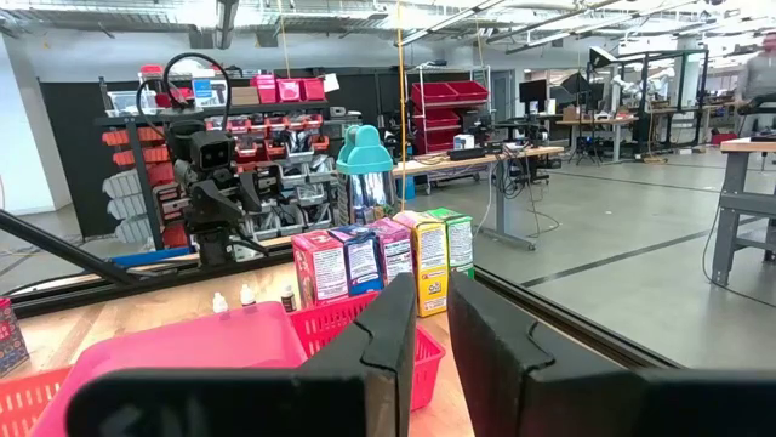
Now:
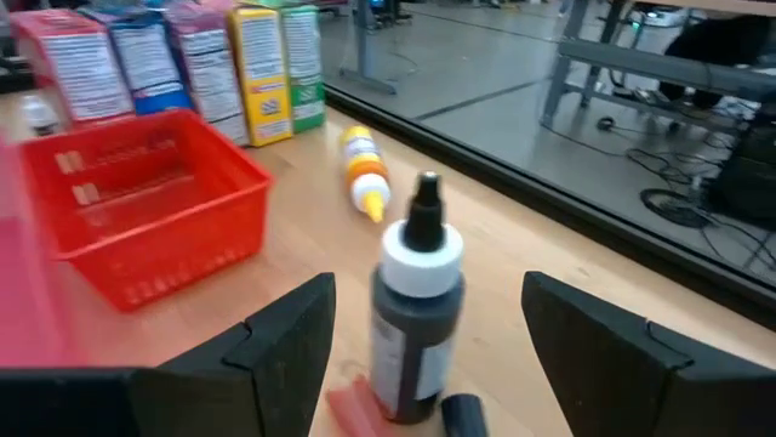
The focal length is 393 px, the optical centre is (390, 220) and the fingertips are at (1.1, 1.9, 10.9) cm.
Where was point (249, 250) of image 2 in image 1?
[422, 404]
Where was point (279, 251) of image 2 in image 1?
[442, 406]
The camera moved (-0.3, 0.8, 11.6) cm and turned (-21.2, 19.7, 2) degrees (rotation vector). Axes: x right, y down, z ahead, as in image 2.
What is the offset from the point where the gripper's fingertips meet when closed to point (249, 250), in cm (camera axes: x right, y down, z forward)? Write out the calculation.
In image 1: (422, 404)
Lens distortion: small
Corrected for the turn = (422, 404) rotated by (21.2, -19.7, -2) degrees = (290, 249)
Shift in x = 290 - 249 = 41 px
Pixels from centre = 290 - 390 = -100 px
Depth = (focal length * move right - pixels from centre * move ahead) / shift = (393 * (-0.3) - (-100) * 11.6) / 41 = (-117.9 - (-1160)) / 41 = 1042.1 / 41 = 25.4 cm
Right of the camera = (x - centre x) * depth / focal length = (249 - 390) * 25.4 / 393 = -9.1 cm
Down from the camera = (y - centre y) * depth / focal length = (250 - 220) * 25.4 / 393 = 1.9 cm
From the fingertips = (right, down, depth) - fingertips = (-9.1, 1.9, 25.4) - (1.1, 1.9, 10.9) = (-10.2, 0.0, 14.5) cm
Between the fingers? no
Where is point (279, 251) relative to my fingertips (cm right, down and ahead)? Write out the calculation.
In image 1: (442, 406)
Lens distortion: small
Corrected for the turn = (442, 406) rotated by (21.2, -19.7, -2) degrees = (309, 249)
Shift in x = 309 - 279 = 30 px
Pixels from centre = 309 - 390 = -81 px
Depth = (focal length * move right - pixels from centre * move ahead) / shift = (393 * (-0.3) - (-81) * 11.6) / 30 = (-117.9 - (-939.6)) / 30 = 821.7 / 30 = 27.4 cm
Right of the camera = (x - centre x) * depth / focal length = (279 - 390) * 27.4 / 393 = -7.7 cm
Down from the camera = (y - centre y) * depth / focal length = (251 - 220) * 27.4 / 393 = 2.2 cm
From the fingertips = (right, down, depth) - fingertips = (-7.7, 2.2, 27.4) - (1.1, 1.9, 10.9) = (-8.8, 0.3, 16.5) cm
Between the fingers? no
